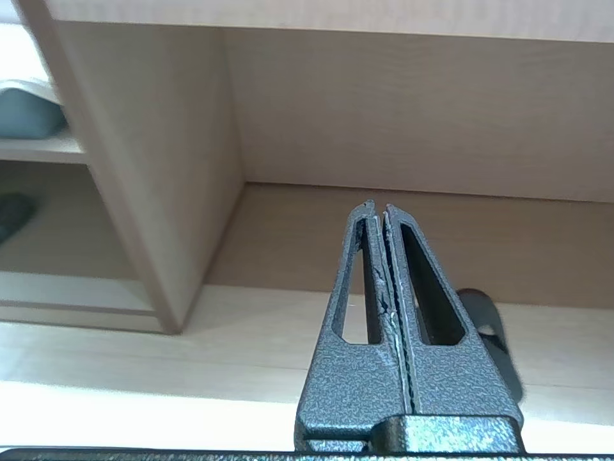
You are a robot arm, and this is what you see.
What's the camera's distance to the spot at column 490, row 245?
Roughly 99.9cm.

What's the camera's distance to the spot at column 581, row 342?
Roughly 79.1cm.

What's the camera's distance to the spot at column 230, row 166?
Roughly 110.3cm.

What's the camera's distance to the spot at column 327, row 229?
Roughly 107.6cm.

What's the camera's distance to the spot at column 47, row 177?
Roughly 118.3cm.

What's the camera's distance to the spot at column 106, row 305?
Roughly 85.2cm.

